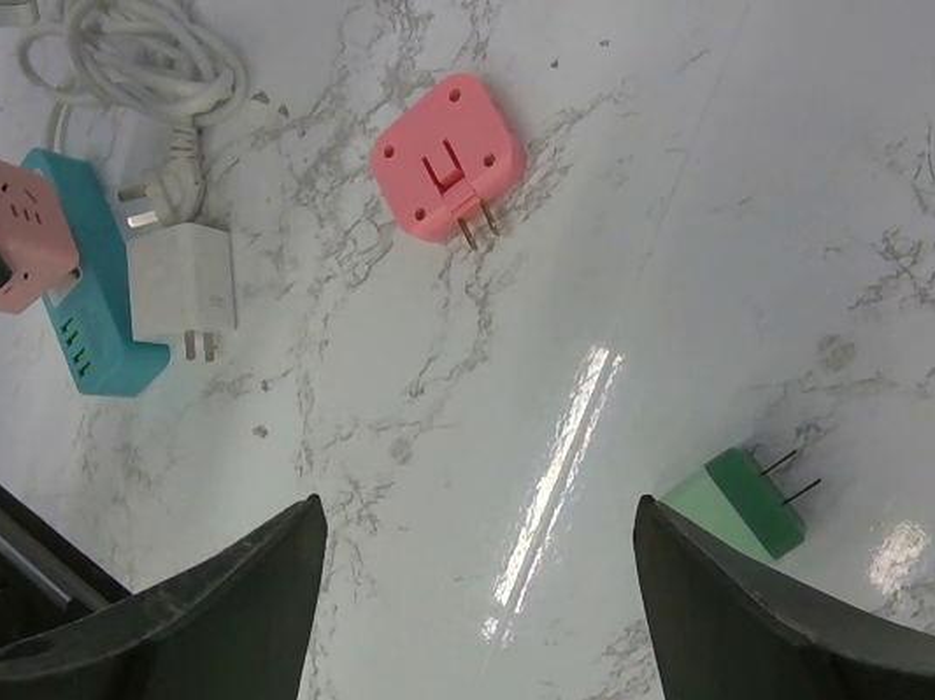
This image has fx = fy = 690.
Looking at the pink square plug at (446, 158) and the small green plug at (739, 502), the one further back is the pink square plug.
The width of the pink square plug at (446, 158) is 7 cm.
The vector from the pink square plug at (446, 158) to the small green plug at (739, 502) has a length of 19 cm.
